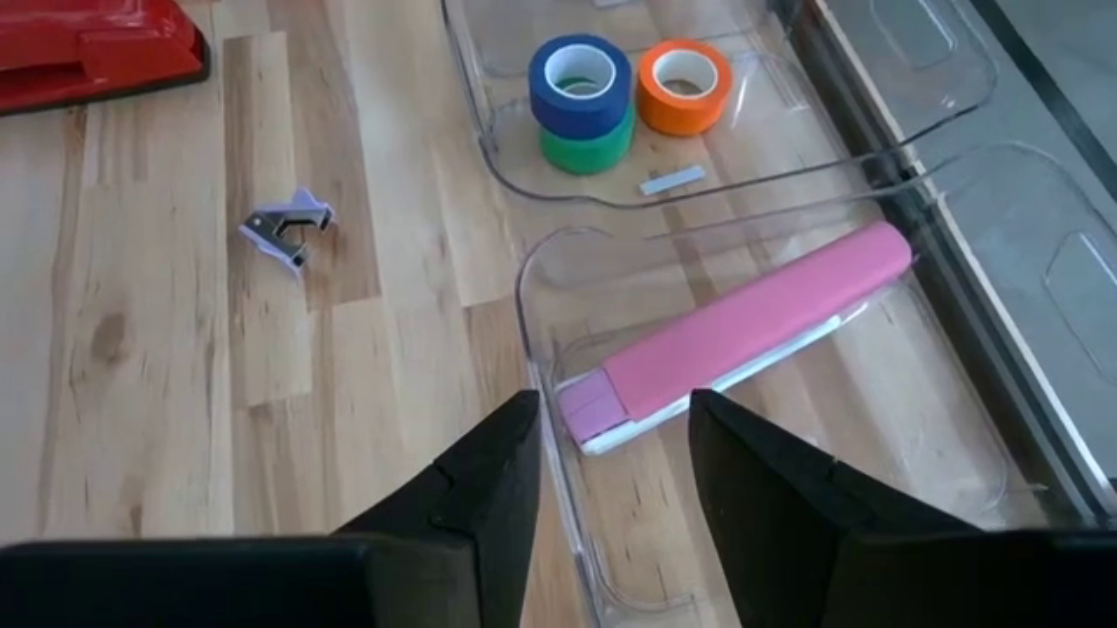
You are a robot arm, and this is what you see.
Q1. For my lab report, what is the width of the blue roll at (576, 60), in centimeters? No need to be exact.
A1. 6 cm

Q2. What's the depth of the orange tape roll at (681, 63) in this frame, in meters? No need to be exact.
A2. 0.38 m

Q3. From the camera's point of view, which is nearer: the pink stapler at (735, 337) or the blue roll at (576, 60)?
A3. The pink stapler

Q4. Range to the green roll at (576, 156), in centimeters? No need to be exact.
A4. 36 cm

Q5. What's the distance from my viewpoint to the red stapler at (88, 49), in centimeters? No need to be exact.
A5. 35 cm

